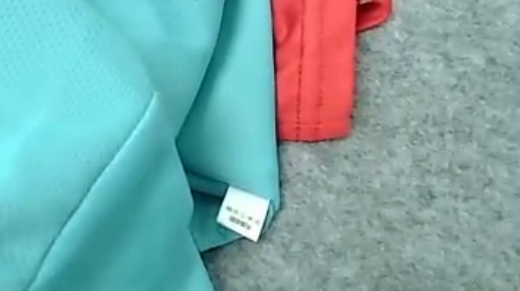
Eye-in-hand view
> Tell me how far into the scene the small white tag sits, measured from the camera.
19.3 centimetres
> In the real world, how wide is the small white tag?
1.3 centimetres
